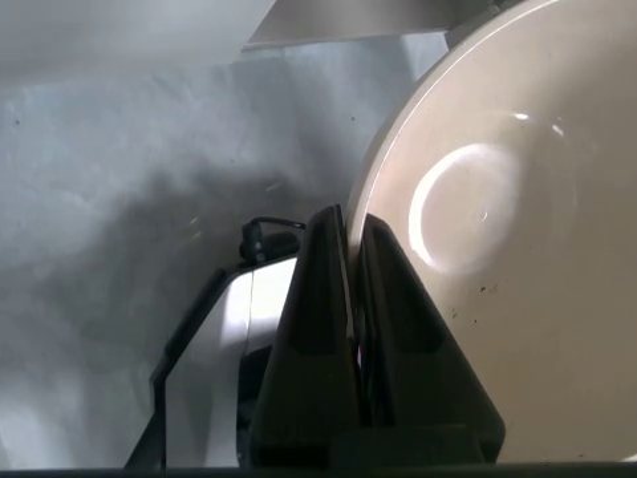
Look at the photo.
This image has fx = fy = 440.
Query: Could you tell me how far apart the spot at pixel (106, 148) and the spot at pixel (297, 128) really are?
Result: roughly 30.9 cm
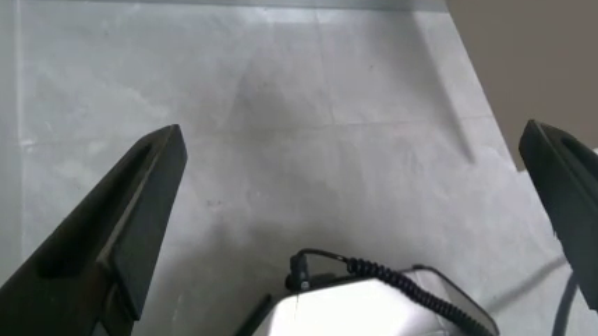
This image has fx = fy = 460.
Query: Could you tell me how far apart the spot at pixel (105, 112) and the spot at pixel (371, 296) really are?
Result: roughly 55.4 cm
